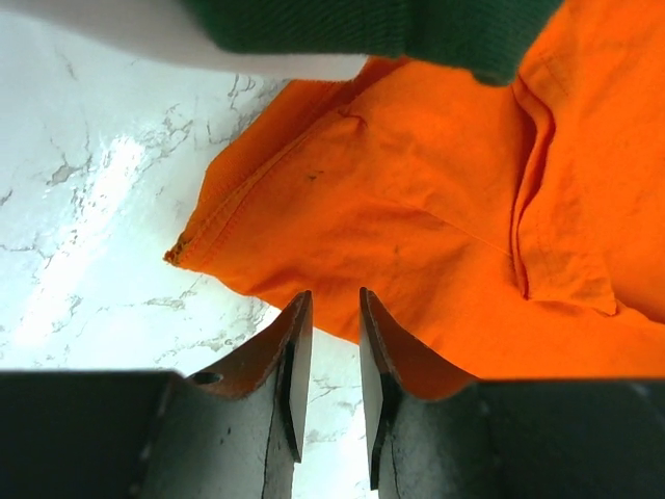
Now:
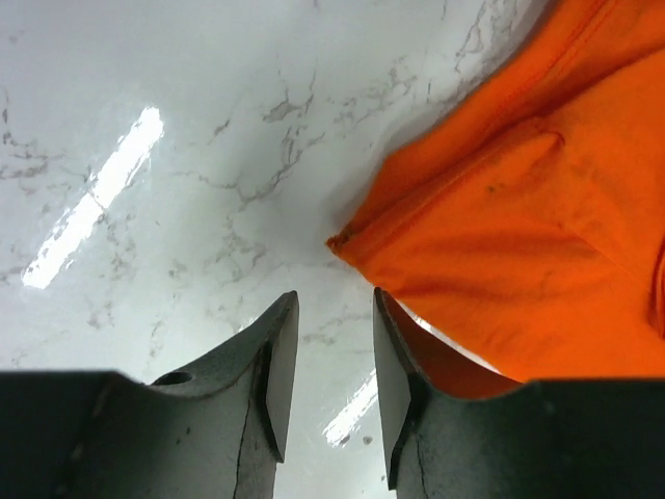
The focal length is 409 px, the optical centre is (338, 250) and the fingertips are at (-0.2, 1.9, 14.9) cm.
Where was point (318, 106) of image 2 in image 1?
[99, 164]
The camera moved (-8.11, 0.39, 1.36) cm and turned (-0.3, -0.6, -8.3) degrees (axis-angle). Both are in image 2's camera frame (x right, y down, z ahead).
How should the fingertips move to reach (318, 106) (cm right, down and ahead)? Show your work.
Same point in image 1: (99, 164)
Lens distortion: small
With the camera's turn undone = (99, 164) rotated by (0.3, 0.6, 8.3) degrees = (119, 129)
Disparity in x = 119 − 318 = -199 px
Pixels from centre = 119 − 338 = -219 px
Depth = (focal length × move right − pixels from centre × move ahead) / disparity = (409 × (-8.11) − (-219) × 1.36) / (-199) = (-3316.99 − (-297.84)) / (-199) = -3019.15 / (-199) = 15.2 cm
Right of the camera = (x − centre x) × depth / focal length = (318 − 338) × 15.2 / 409 = -0.7 cm
Down from the camera = (y − centre y) × depth / focal length = (106 − 250) × 15.2 / 409 = -5.4 cm
From the fingertips = (right, down, depth) − fingertips = (-0.7, -5.4, 15.2) − (-0.2, 1.9, 14.9) = (-0.5, -7.3, 0.3) cm
Between the fingers? no
